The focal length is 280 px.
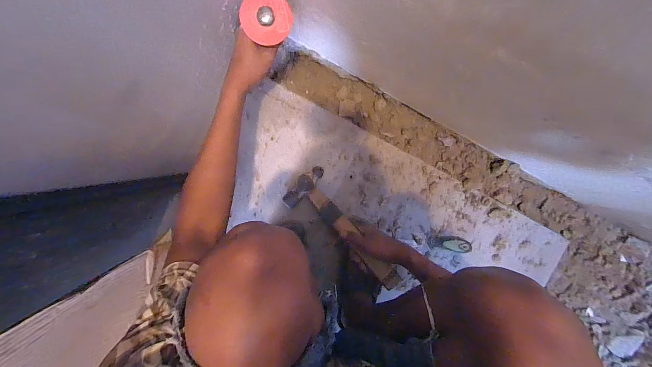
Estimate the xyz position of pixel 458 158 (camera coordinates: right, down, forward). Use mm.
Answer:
(335, -63, 697)

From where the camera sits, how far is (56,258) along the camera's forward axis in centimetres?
26.5

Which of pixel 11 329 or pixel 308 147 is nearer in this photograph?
pixel 11 329

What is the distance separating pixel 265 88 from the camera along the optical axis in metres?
0.62

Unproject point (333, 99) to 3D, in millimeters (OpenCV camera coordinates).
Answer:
(19, -209, 685)

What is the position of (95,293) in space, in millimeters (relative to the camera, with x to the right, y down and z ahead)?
(-274, 130, 327)

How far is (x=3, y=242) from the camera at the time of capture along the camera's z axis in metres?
0.22

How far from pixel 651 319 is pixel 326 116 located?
1.08 m

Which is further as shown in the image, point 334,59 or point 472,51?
point 334,59

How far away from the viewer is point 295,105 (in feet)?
2.07

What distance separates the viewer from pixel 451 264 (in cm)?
69.2

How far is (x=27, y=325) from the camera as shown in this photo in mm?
236

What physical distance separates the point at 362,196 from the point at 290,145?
21.0cm

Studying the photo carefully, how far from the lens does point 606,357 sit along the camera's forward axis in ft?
2.62

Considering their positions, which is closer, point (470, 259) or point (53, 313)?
point (53, 313)

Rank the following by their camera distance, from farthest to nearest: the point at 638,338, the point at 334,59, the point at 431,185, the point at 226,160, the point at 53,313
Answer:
the point at 638,338 > the point at 431,185 > the point at 334,59 > the point at 226,160 > the point at 53,313

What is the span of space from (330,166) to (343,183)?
0.05 m

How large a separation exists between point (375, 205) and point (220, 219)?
36.9 cm

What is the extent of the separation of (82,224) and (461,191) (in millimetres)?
715

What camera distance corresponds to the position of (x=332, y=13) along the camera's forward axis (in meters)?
0.43

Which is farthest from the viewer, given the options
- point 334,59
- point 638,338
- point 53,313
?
point 638,338

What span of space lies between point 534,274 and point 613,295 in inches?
9.88

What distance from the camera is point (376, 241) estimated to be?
56.7 cm
